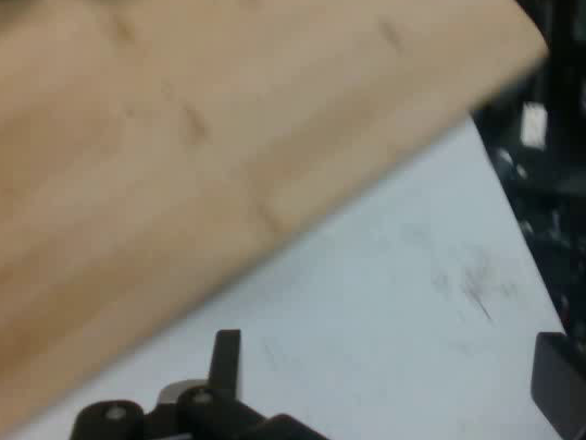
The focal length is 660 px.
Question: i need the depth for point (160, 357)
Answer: Around 34.6 cm.

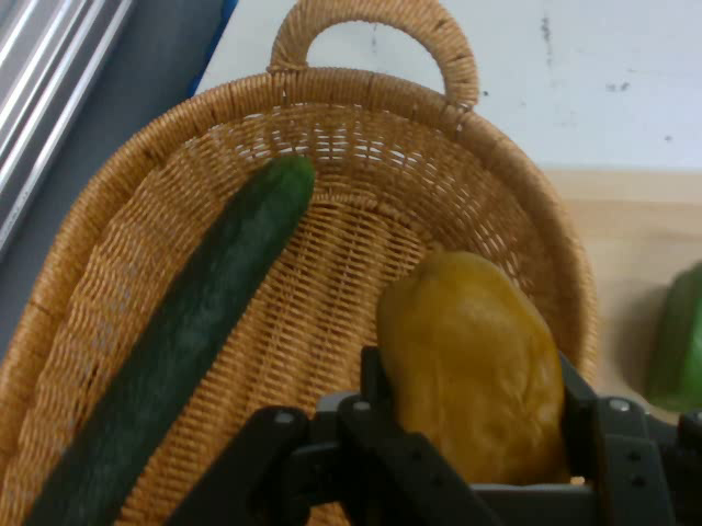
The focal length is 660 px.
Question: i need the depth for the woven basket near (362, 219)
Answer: Around 39.6 cm.

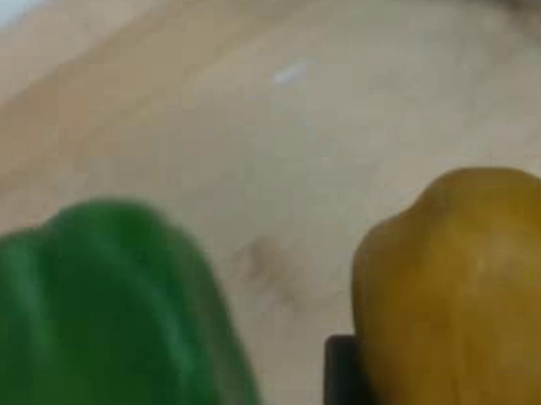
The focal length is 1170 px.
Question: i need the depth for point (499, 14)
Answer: Around 31.9 cm.

